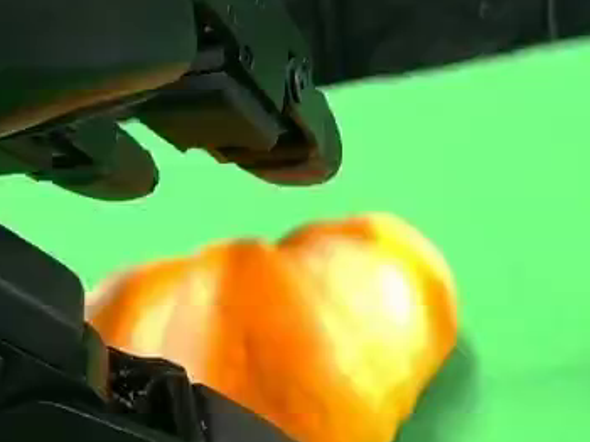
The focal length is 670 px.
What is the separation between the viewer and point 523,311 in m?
0.205

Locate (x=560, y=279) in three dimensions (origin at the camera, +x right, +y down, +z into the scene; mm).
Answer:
(82, 19, 218)

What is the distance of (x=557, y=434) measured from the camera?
15.9 cm

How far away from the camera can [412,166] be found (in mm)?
335

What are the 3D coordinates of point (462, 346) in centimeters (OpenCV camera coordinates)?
(4.7, 3.6, 19.5)

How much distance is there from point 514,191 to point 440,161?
0.184 ft

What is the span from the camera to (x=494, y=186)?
0.294m

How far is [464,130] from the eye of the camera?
367 millimetres

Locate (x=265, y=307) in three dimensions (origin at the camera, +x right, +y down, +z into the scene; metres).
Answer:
(-0.007, 0.019, 0.144)

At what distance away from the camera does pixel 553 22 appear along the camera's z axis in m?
0.775

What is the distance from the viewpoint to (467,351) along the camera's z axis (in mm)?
193

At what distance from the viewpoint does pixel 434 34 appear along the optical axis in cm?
79.5

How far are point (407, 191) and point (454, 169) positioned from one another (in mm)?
29

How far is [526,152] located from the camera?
322mm
